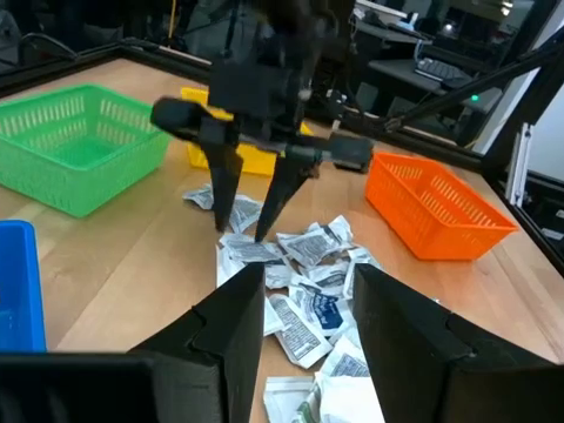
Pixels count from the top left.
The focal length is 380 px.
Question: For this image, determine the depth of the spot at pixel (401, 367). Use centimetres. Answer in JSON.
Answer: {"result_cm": 7.4}

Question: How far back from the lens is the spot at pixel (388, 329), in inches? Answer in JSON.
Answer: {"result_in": 3.1}

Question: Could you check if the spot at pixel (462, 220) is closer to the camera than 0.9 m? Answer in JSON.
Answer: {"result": true}

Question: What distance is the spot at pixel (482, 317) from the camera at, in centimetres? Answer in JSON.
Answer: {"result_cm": 35.3}

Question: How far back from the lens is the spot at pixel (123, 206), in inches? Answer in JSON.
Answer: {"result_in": 12.9}

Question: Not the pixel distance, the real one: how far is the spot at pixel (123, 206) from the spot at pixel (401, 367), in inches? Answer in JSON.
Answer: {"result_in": 12.0}

